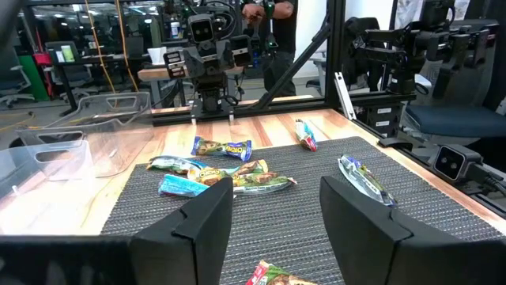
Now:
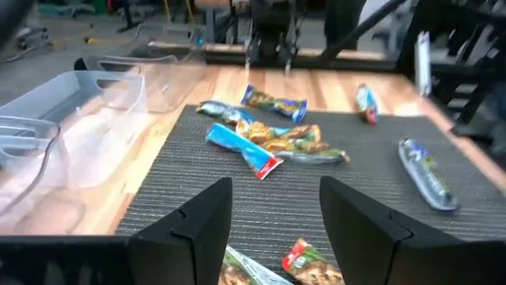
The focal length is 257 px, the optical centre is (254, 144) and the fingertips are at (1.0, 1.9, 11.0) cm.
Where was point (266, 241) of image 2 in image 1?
[229, 273]
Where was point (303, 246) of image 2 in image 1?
[265, 267]
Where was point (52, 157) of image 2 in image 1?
out of view
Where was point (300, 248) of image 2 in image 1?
[263, 270]
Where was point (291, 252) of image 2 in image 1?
[254, 275]
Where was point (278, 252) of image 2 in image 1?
[243, 280]
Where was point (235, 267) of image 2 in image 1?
out of view
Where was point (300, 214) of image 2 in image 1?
[260, 240]
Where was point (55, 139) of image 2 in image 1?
out of view
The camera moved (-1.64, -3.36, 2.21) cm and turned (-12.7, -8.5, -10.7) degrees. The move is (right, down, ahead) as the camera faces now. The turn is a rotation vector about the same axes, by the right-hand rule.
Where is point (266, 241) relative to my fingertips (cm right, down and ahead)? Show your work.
In image 1: (229, 273)
Lens distortion: small
Corrected for the turn = (229, 273) rotated by (12.7, 8.5, 10.7) degrees = (251, 205)
Parallax in y = 205 - 241 = -36 px
Pixels from centre = 205 - 144 = 61 px
Depth = (focal length * move down - pixels from centre * move ahead) / parallax = (257 * (-3.36) - 61 * 2.21) / (-36) = (-863.52 - 134.81) / (-36) = -998.33 / (-36) = 27.7 cm
Right of the camera = (x - centre x) * depth / focal length = (266 - 254) * 27.7 / 257 = 1.3 cm
Down from the camera = (y - centre y) * depth / focal length = (241 - 144) * 27.7 / 257 = 10.5 cm
From the fingertips = (right, down, depth) - fingertips = (1.3, 10.5, 27.7) - (1.0, 1.9, 11.0) = (0.3, 8.6, 16.7) cm
Would closing now pinch that exact spot? no
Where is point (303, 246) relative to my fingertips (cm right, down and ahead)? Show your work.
In image 1: (265, 267)
Lens distortion: small
Corrected for the turn = (265, 267) rotated by (12.7, 8.5, 10.7) degrees = (285, 207)
Parallax in y = 207 - 246 = -39 px
Pixels from centre = 207 - 144 = 63 px
Depth = (focal length * move down - pixels from centre * move ahead) / parallax = (257 * (-3.36) - 63 * 2.21) / (-39) = (-863.52 - 139.23) / (-39) = -1002.75 / (-39) = 25.7 cm
Right of the camera = (x - centre x) * depth / focal length = (303 - 254) * 25.7 / 257 = 4.9 cm
Down from the camera = (y - centre y) * depth / focal length = (246 - 144) * 25.7 / 257 = 10.2 cm
From the fingertips = (right, down, depth) - fingertips = (4.9, 10.2, 25.7) - (1.0, 1.9, 11.0) = (3.9, 8.3, 14.7) cm
Would closing now pinch that exact spot? no
